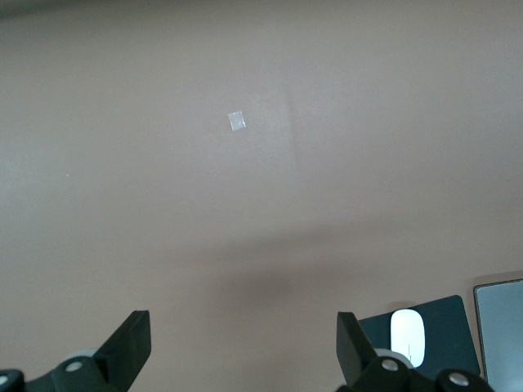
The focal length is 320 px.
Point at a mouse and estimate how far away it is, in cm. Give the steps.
Position in the image: (409, 338)
Opposite edges: (408, 309), (408, 359)
Apparent size = 359 - 309 = 50 px
Physical size: about 9.3 cm
Distance from the camera = focal length * physical size / apparent size = 320 * 9.3 / 50 = 59.5 cm
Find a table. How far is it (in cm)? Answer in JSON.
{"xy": [188, 180], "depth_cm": 56.8}
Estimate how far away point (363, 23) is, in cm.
52.5
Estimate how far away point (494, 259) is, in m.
0.56
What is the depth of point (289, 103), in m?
0.55
